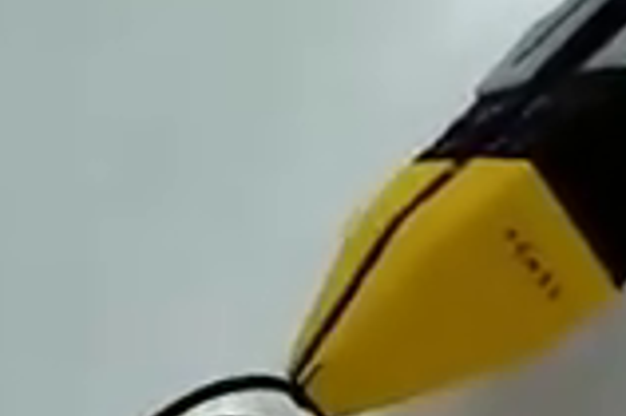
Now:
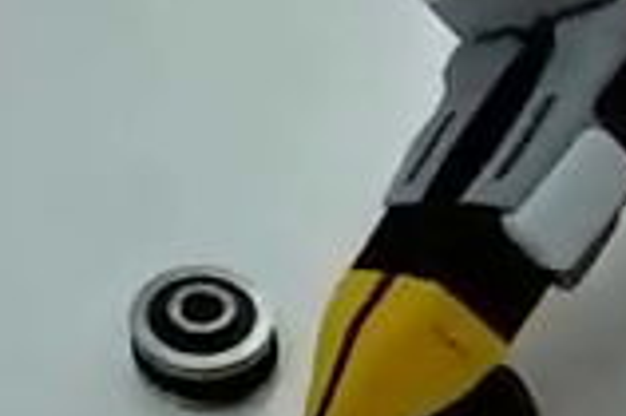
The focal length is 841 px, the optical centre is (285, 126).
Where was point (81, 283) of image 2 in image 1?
[47, 400]
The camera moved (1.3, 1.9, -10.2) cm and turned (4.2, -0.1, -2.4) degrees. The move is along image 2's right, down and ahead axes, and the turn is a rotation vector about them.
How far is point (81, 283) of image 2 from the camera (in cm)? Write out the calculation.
Match in image 1: (47, 400)
Lens distortion: too large to triangulate
Depth by eye ≈ 27.0 cm
